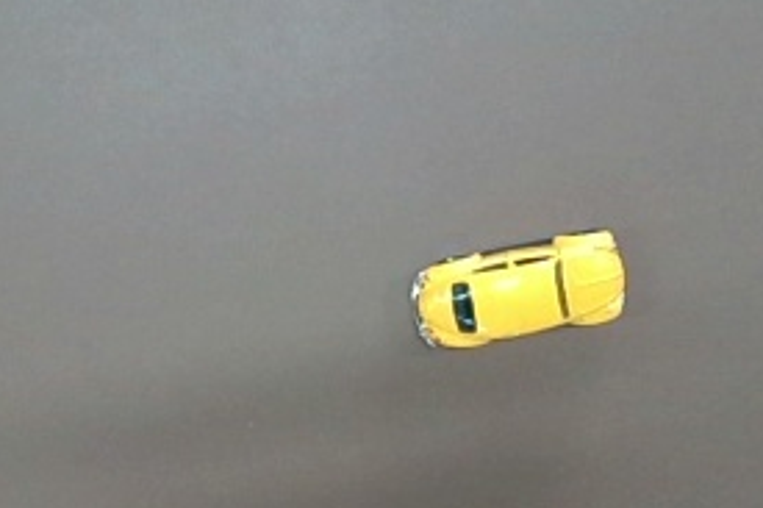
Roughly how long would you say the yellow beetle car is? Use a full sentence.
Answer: Lengthwise, the yellow beetle car comes in at around 10.6 cm.
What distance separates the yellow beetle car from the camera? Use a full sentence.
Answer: In camera coordinates, the yellow beetle car has a depth of 53.6 cm.
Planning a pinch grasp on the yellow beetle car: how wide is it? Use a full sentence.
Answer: In reality, the yellow beetle car is 4.3 cm wide.
